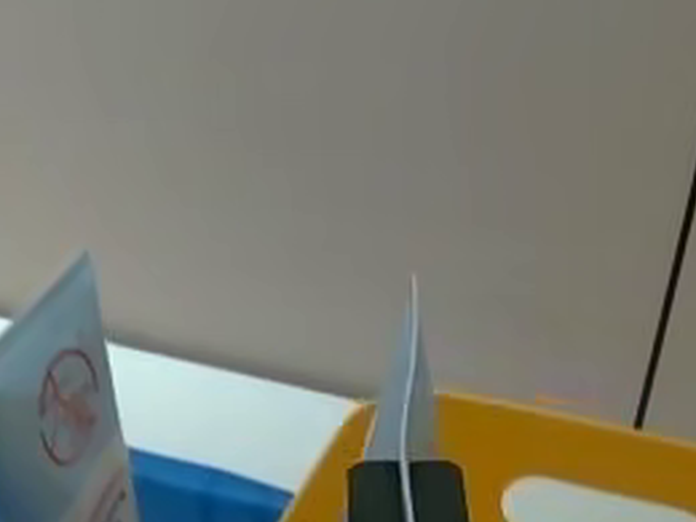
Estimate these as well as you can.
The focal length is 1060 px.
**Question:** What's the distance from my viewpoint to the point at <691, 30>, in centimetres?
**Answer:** Depth: 44.5 centimetres.

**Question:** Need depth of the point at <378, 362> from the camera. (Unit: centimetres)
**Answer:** Its depth is about 56.9 centimetres.

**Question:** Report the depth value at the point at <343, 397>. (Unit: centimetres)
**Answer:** It's 58.6 centimetres away.

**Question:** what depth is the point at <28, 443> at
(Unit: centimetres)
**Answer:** It's 30.7 centimetres away.

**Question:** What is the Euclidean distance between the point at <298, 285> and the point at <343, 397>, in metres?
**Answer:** Approximately 0.071 metres.

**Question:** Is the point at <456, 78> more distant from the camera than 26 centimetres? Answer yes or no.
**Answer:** yes

